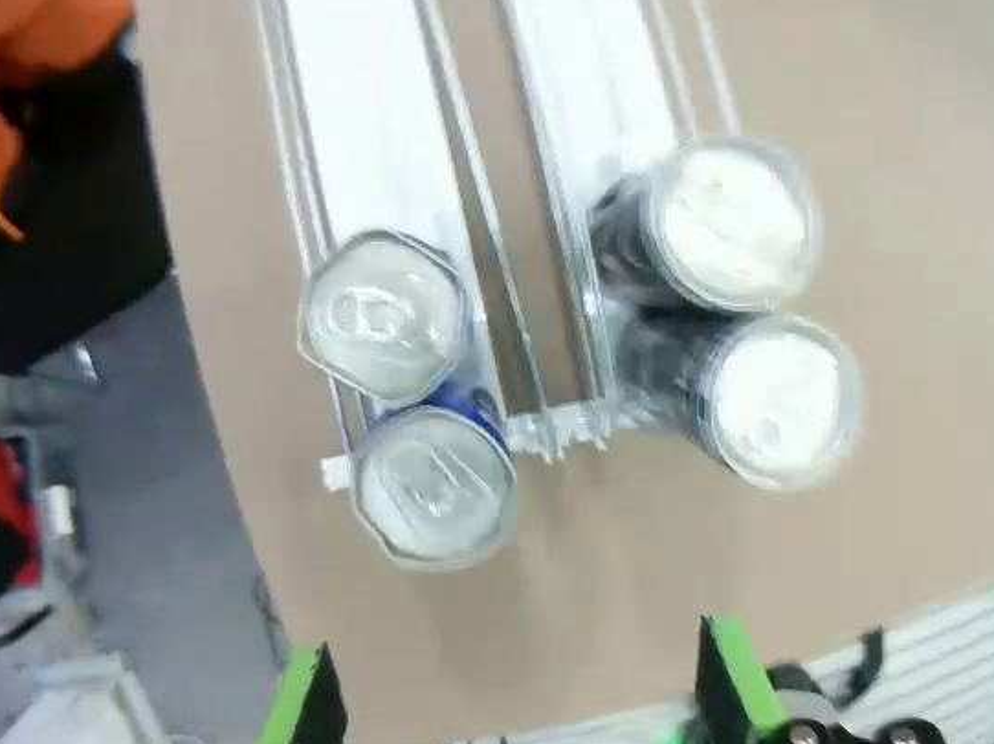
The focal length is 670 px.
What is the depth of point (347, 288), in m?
0.19
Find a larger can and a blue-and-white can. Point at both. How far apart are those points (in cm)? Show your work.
Larger can: pixel (763, 391), depth ≈ 19.6 cm
Blue-and-white can: pixel (433, 484), depth ≈ 20.4 cm
Offset in the image plane ≈ 10.7 cm
Depth offset = 20.4 − 19.6 = 0.8 cm
Distance = √(offset in the image plane² + depth offset²) = √(10.7² + 0.8²) = 10.7 cm
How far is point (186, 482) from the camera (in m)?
1.29
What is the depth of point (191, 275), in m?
0.33
